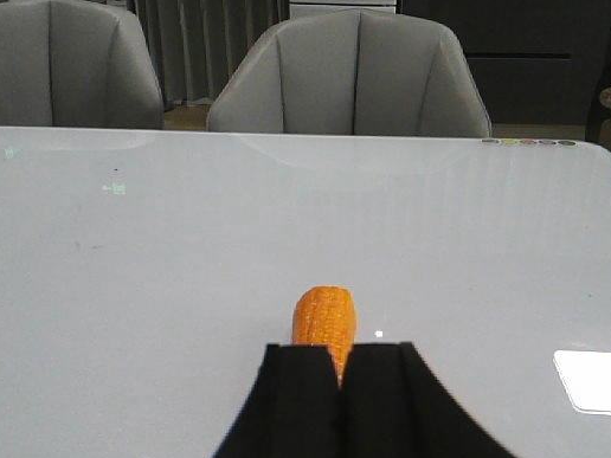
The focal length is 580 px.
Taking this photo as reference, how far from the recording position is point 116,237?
23.07 inches

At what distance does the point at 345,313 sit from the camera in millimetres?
386

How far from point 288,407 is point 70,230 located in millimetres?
554

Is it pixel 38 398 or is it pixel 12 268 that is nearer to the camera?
pixel 38 398

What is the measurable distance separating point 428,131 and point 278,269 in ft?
1.805

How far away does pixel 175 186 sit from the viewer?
0.710 meters

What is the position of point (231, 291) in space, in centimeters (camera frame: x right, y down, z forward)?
(-6.2, 5.3, 49.3)

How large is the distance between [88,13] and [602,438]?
1156mm

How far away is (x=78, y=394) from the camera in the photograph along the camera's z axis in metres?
0.382

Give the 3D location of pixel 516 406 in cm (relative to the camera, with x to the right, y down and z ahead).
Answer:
(13.4, 11.3, 36.6)

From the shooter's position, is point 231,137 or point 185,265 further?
point 231,137

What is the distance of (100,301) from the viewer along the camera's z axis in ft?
1.578

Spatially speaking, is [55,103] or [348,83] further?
[55,103]

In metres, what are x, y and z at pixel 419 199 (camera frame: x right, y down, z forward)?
(0.133, -0.034, 0.671)

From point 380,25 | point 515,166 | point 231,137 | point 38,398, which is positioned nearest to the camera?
point 38,398

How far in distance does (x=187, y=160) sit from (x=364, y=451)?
0.735 m

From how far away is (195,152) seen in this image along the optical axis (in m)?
0.823

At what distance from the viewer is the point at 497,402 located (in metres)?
0.369

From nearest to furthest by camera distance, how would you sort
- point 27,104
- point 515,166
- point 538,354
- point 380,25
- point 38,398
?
1. point 38,398
2. point 538,354
3. point 515,166
4. point 380,25
5. point 27,104

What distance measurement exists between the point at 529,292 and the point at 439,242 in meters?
0.112

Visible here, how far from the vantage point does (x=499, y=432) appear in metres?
0.347

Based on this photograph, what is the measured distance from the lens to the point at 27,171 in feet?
2.485

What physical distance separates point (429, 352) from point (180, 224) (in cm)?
30.9
